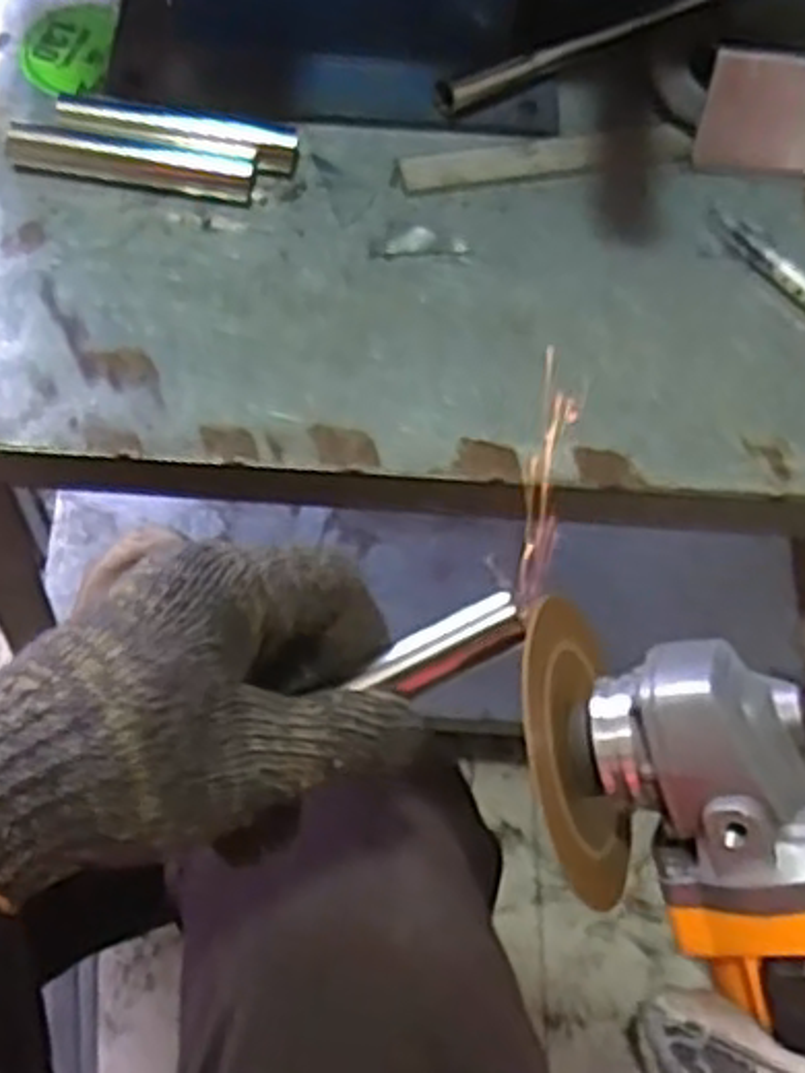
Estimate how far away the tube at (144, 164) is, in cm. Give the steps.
Edge pixels: (4, 143), (255, 185)
Real size ≈ 13.1 cm
Size in pixels = √((255 − 4)² + (185 − 143)²) = 254 px
Focal length ≈ 1170 px
Distance = focal length × real size ÷ size in pixels = 1170 × 13.1 ÷ 254 = 60.3 cm
